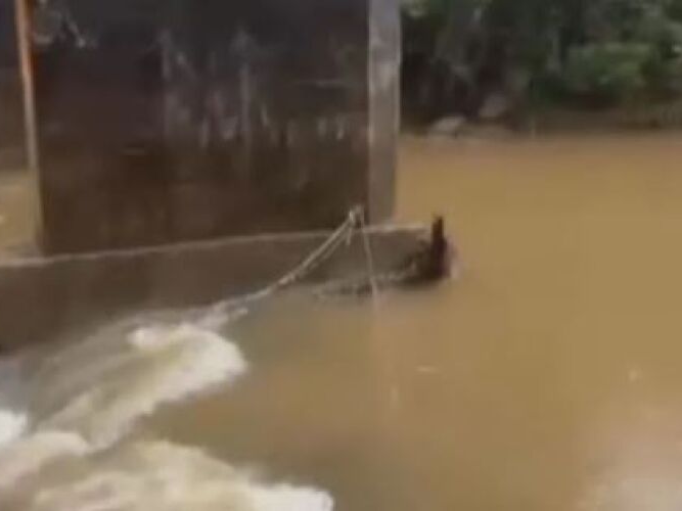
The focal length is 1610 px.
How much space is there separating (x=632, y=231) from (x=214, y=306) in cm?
453

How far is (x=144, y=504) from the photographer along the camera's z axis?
27.3 ft

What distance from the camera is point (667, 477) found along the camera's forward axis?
330 inches

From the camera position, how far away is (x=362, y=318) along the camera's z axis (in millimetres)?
11679

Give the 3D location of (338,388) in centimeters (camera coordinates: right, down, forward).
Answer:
(-1, 86, 1031)

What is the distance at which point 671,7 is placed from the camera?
2368cm

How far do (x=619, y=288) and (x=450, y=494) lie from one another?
4.33 meters

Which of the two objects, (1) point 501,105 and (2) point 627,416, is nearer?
(2) point 627,416

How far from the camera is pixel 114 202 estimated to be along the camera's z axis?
11.8 metres

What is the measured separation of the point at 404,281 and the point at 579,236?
271cm

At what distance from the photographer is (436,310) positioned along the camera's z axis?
38.7ft

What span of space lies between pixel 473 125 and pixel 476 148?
2.09m

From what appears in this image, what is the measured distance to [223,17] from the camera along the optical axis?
11869 millimetres

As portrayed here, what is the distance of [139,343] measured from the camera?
10941 mm

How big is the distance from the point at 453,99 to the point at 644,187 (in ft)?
25.4

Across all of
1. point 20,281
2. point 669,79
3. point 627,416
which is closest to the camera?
point 627,416

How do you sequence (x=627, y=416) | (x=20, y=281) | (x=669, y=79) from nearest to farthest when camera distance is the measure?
(x=627, y=416)
(x=20, y=281)
(x=669, y=79)

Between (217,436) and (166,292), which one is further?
(166,292)

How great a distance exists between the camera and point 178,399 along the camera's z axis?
1008cm

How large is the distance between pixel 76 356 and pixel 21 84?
33.8 ft

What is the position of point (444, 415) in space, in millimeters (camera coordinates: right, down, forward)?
(617, 957, 9600)

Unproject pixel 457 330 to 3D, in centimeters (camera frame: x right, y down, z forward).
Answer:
(82, 53, 1133)
